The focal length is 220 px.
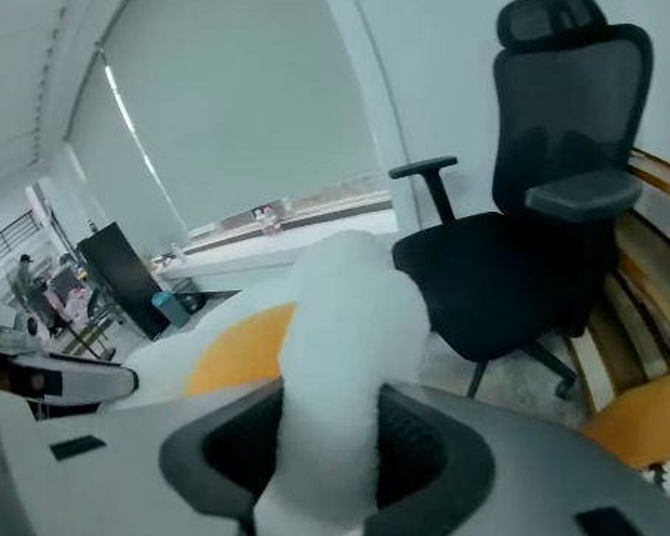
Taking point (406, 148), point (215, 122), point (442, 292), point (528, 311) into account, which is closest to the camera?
point (528, 311)

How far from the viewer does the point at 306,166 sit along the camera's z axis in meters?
1.060

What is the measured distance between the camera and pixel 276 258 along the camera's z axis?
1277 mm

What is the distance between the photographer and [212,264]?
1520 millimetres

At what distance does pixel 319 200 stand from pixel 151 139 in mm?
1327

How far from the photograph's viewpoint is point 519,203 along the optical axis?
0.574 m

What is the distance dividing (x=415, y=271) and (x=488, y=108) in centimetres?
60.9

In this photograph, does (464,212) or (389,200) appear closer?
(464,212)

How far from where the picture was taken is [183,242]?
174.2 centimetres

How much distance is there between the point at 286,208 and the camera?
1540 millimetres

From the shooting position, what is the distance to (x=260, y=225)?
154.1 centimetres

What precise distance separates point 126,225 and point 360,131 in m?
2.635

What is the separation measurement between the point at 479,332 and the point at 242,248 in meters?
1.475

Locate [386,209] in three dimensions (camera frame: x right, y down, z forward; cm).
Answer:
(27.7, -31.8, 117.8)

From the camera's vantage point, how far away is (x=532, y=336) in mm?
348

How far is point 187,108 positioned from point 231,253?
98.2 centimetres

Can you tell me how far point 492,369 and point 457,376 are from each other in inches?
5.37

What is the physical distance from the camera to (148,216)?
1.701m

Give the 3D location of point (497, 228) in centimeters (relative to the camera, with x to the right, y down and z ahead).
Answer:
(51.7, -12.6, 62.0)

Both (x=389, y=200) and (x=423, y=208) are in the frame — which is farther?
(x=389, y=200)

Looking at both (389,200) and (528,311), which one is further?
(389,200)

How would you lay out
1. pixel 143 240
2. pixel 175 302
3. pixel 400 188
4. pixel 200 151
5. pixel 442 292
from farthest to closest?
pixel 143 240 → pixel 175 302 → pixel 200 151 → pixel 400 188 → pixel 442 292

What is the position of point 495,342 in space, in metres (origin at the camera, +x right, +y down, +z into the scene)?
(0.302, 0.140, 0.356)
